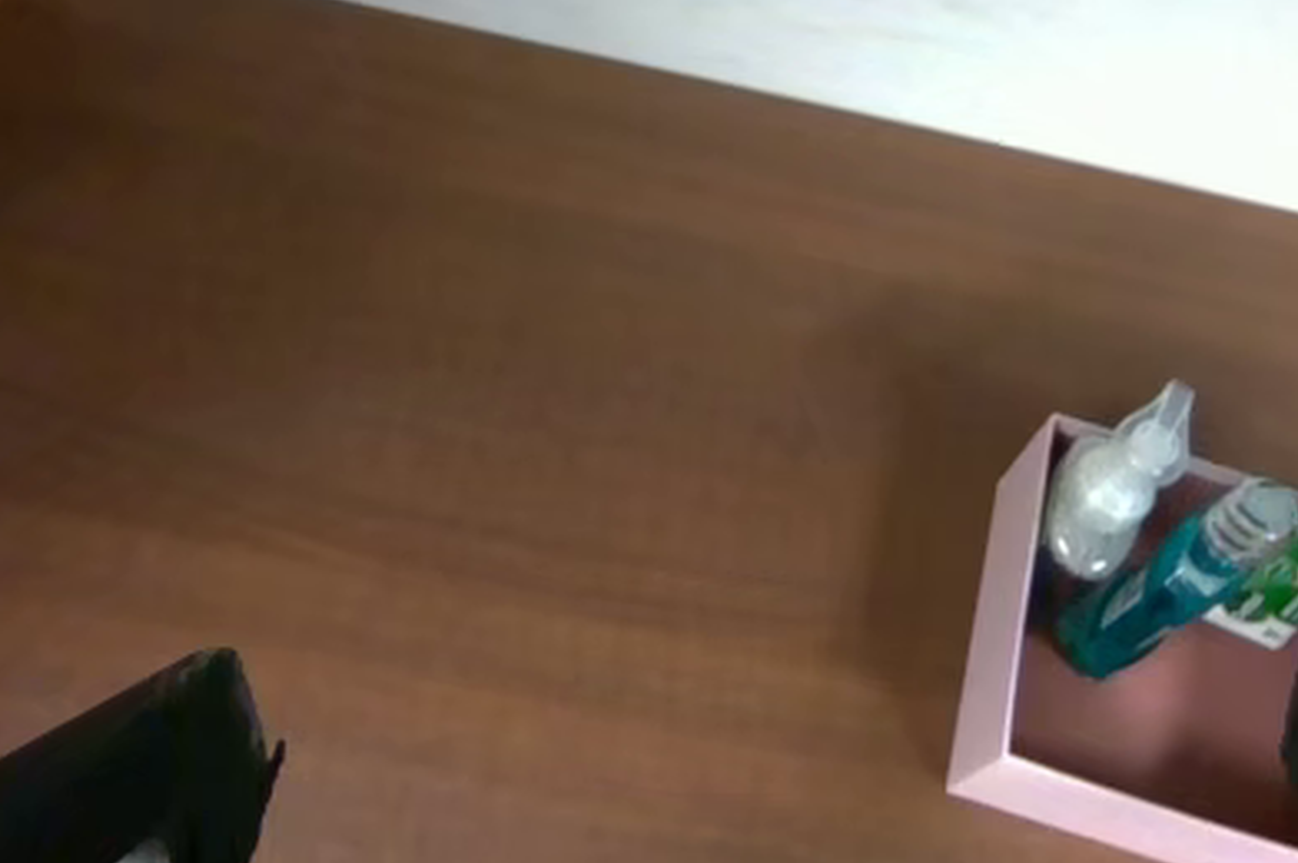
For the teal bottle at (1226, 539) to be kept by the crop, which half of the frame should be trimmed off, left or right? Left.
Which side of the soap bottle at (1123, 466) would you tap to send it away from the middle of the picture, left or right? Left.
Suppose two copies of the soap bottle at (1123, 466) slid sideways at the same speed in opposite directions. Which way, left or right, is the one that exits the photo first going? Right.
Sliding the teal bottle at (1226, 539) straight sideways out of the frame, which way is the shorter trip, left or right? Right.
